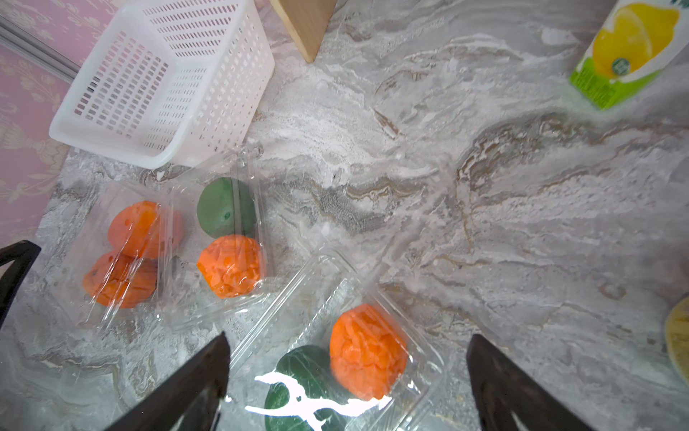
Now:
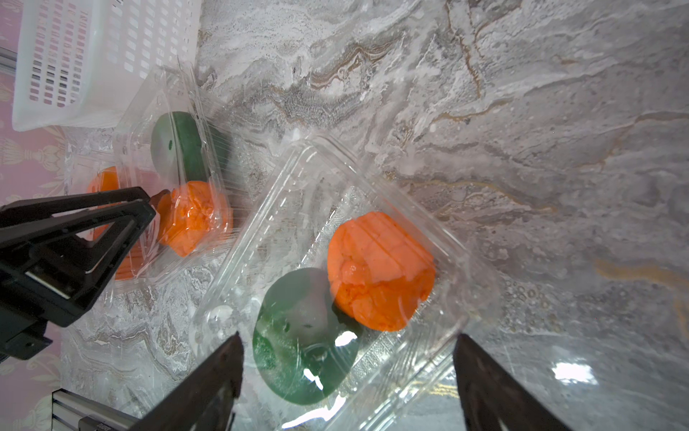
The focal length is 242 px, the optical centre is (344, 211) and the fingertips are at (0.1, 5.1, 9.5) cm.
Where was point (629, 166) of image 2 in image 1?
[557, 334]
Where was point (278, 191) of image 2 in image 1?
[305, 274]
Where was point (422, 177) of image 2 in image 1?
[422, 297]
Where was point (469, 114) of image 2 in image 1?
[461, 261]
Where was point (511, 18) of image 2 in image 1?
[495, 209]
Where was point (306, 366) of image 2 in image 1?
out of view
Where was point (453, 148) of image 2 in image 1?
[448, 283]
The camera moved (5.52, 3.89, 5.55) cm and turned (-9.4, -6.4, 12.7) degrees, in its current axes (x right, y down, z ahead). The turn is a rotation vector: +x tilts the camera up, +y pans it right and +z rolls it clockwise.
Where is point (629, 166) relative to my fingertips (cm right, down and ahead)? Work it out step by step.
Match in image 1: (557, 334)
Lens distortion: small, but non-square pixels can throw off triangulation
Estimated depth ≈ 12.0 cm
Right of the camera = (x - centre x) × depth / focal length = (629 - 344) × 12.0 / 242 = 14.1 cm
Down from the camera = (y - centre y) × depth / focal length = (166 - 211) × 12.0 / 242 = -2.2 cm
Offset = (right, down, depth) - fingertips = (14.1, -2.2, 12.0) - (0.1, 5.1, 9.5) = (14.0, -7.3, 2.5) cm
Would closing now pinch that exact spot? no
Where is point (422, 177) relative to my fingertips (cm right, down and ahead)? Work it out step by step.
Match in image 1: (422, 297)
Lens distortion: small, but non-square pixels can throw off triangulation
Estimated depth ≈ 16.9 cm
Right of the camera ≈ 5.5 cm
Down from the camera ≈ -2.2 cm
Offset = (right, down, depth) - fingertips = (5.5, -2.2, 16.9) - (0.1, 5.1, 9.5) = (5.4, -7.3, 7.4) cm
Would closing now pinch that exact spot? no
